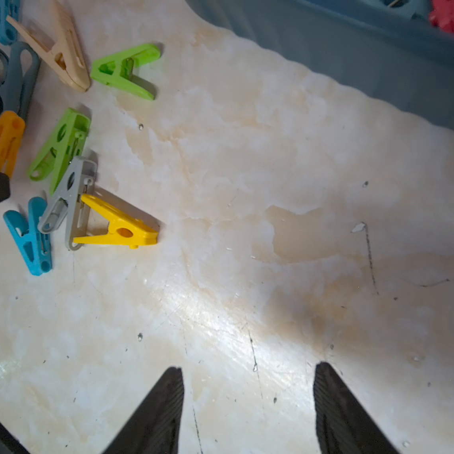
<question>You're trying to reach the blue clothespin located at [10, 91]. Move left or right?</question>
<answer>Left for the blue clothespin located at [10, 91].</answer>
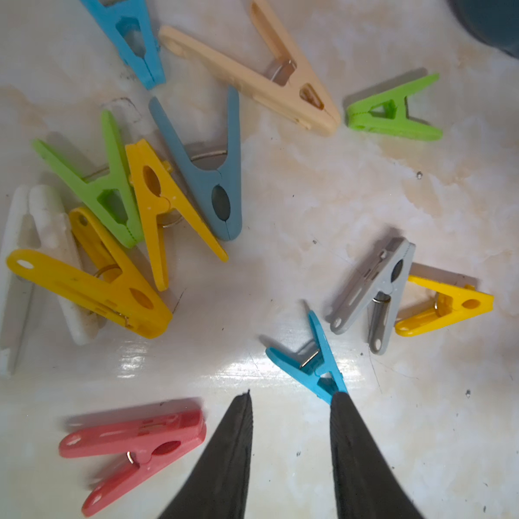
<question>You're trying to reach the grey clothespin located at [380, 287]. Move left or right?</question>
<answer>Right for the grey clothespin located at [380, 287].</answer>
